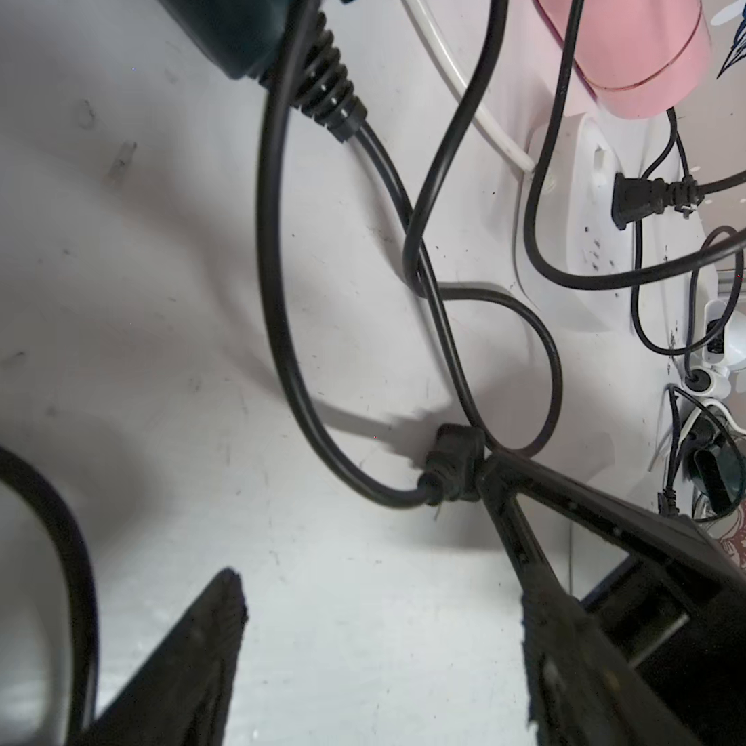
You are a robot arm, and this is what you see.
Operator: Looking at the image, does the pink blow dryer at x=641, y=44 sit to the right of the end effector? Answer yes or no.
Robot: Yes
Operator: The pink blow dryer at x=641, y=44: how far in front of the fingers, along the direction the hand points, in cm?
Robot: Around 22.9 centimetres
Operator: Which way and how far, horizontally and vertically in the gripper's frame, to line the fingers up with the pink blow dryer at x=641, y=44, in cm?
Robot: Right by 14.5 centimetres / up by 10.6 centimetres
